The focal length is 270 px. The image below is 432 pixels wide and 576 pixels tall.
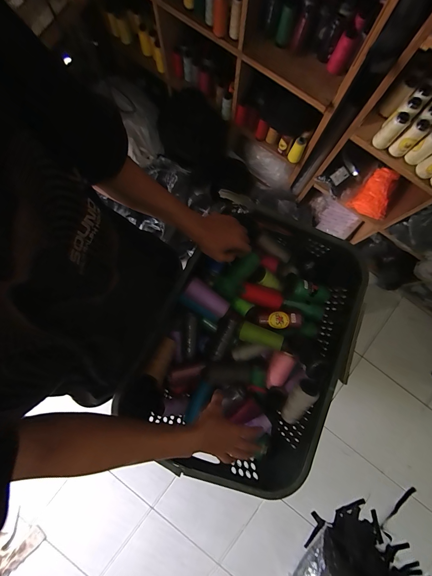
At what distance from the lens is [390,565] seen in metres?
1.208

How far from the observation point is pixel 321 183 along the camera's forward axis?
43.43 inches

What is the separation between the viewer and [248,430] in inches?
21.35

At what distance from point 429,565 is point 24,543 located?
6.014 ft

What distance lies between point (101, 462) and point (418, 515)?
5.320 feet

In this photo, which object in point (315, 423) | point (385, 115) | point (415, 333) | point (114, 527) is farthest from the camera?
point (415, 333)

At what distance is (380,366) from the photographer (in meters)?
1.413

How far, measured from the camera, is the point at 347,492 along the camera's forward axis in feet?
4.178

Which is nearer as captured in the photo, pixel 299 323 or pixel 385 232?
pixel 299 323

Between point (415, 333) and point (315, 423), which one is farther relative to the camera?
point (415, 333)

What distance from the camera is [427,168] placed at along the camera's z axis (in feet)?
2.546

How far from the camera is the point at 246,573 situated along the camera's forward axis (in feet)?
3.972

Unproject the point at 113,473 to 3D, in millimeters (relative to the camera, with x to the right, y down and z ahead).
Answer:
(-481, 868, 1266)

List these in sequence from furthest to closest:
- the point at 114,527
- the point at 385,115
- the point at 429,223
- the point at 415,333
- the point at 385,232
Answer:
the point at 415,333, the point at 114,527, the point at 385,232, the point at 429,223, the point at 385,115

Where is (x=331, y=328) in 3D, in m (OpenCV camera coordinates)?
(0.282, 0.098, 0.659)

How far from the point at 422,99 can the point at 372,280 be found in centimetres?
86.4

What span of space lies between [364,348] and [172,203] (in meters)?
1.361

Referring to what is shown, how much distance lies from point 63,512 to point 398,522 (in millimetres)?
1547

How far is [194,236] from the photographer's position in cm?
52.8

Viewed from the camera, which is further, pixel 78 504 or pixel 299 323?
pixel 78 504

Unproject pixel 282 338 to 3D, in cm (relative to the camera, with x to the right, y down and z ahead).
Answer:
(15.3, 11.6, 62.1)

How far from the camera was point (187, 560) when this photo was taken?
124.0 centimetres

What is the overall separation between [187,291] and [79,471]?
14.62 inches
